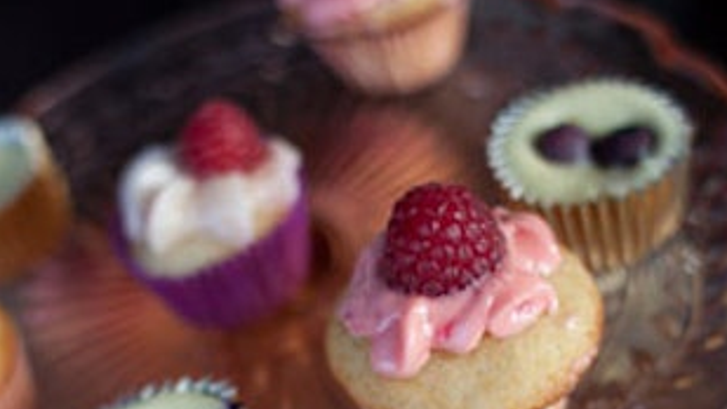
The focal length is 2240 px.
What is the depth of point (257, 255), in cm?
43.8
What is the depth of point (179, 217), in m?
0.447
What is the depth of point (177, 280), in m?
0.442
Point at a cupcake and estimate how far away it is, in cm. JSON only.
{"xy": [464, 330], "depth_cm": 40.0}
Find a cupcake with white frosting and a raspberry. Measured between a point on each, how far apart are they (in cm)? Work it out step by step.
Cupcake with white frosting: pixel (217, 219), depth ≈ 44.3 cm
Raspberry: pixel (438, 240), depth ≈ 38.9 cm
Offset across the image ≈ 4.3 cm
Depth offset = 44.3 − 38.9 = 5.4 cm
Total distance = √(offset across the image² + depth offset²) = √(4.3² + 5.4²) = 6.9 cm
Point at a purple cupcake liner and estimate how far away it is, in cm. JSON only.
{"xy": [238, 276], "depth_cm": 43.9}
